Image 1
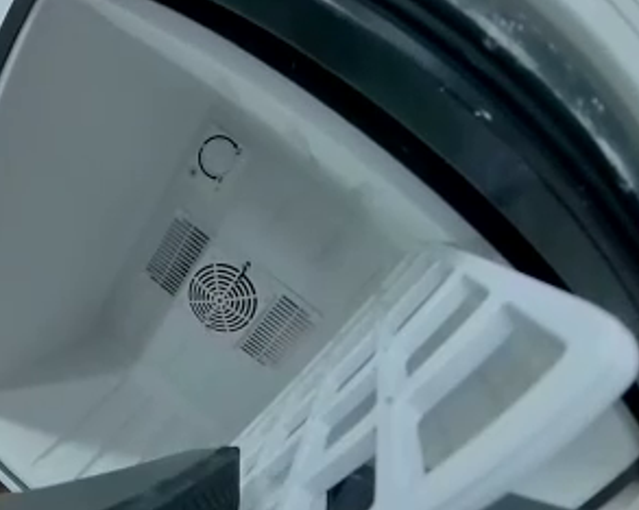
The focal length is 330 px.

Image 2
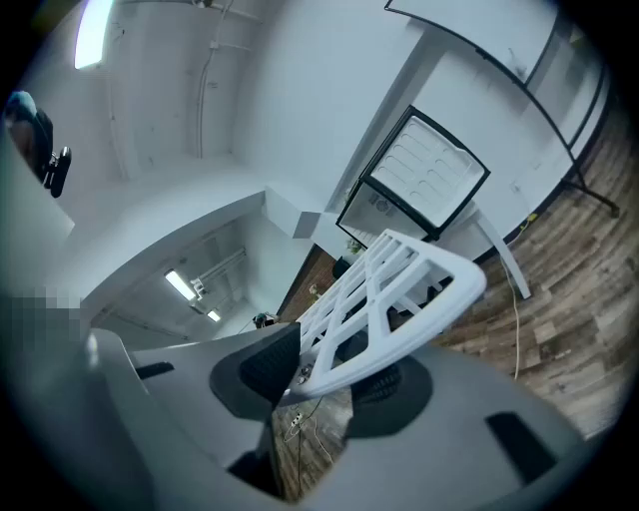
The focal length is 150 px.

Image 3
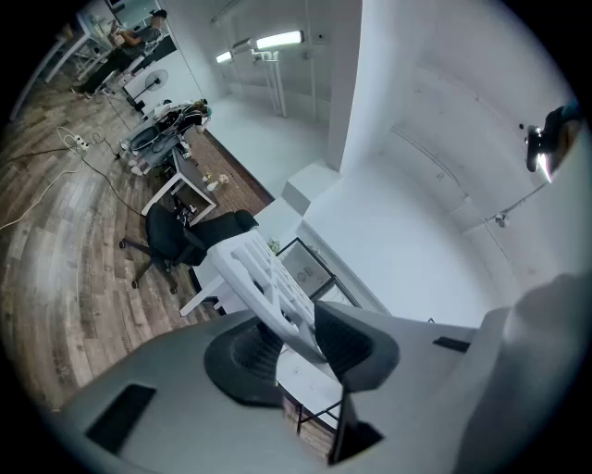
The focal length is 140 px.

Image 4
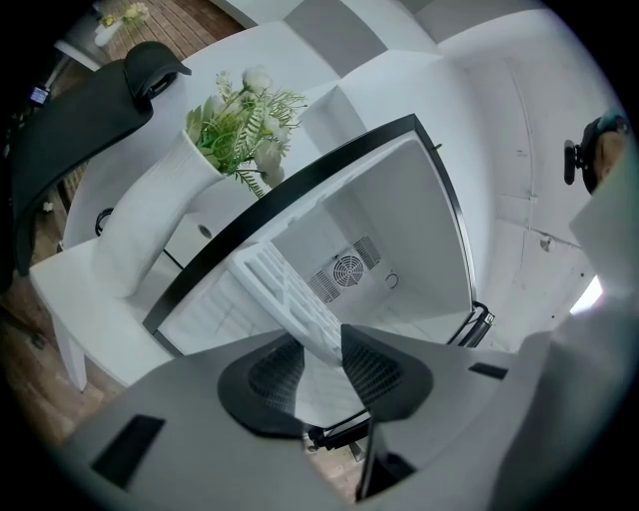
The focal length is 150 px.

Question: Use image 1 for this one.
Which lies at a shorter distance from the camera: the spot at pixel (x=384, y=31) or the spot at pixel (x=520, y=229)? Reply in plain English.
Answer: The spot at pixel (x=384, y=31) is in front.

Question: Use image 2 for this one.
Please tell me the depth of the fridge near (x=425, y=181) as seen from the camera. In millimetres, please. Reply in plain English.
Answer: 520 millimetres.

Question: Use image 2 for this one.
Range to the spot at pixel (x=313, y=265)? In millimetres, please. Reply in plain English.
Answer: It's roughly 2269 millimetres from the lens.

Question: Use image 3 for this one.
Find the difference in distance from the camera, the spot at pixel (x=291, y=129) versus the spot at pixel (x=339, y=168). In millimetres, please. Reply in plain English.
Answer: The gap is 681 millimetres.

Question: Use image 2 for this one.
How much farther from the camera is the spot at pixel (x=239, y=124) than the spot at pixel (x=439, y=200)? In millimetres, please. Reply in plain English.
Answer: The gap is 790 millimetres.

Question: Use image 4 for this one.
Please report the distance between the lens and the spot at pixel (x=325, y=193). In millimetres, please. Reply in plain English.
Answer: It's 144 millimetres away.

